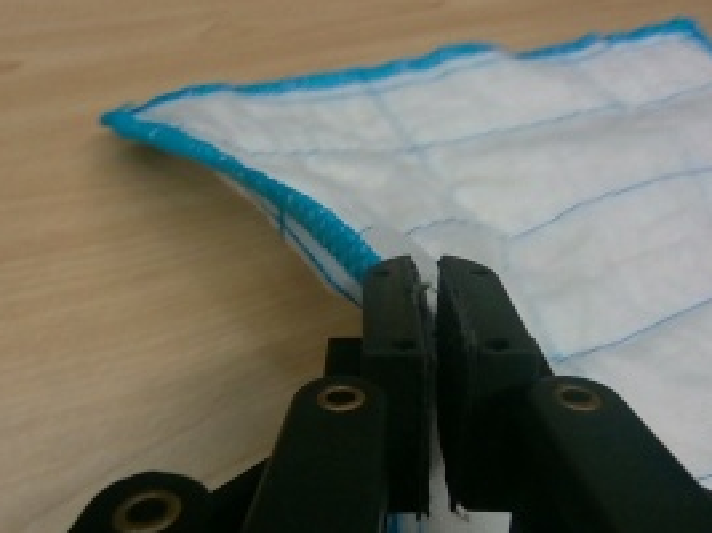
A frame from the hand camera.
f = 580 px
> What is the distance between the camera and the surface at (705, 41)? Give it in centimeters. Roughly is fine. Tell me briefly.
The surface at (705, 41) has a depth from the camera of 28 cm.
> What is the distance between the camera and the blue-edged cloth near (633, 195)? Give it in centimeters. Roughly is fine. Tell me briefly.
The blue-edged cloth near (633, 195) has a depth from the camera of 21 cm.
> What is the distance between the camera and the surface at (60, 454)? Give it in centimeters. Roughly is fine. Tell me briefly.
The surface at (60, 454) has a depth from the camera of 13 cm.
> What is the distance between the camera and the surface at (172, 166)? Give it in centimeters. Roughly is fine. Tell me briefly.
The surface at (172, 166) has a depth from the camera of 19 cm.
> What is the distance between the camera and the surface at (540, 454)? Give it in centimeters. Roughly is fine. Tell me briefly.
The surface at (540, 454) has a depth from the camera of 7 cm.
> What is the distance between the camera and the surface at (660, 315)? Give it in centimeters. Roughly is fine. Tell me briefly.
The surface at (660, 315) has a depth from the camera of 18 cm.
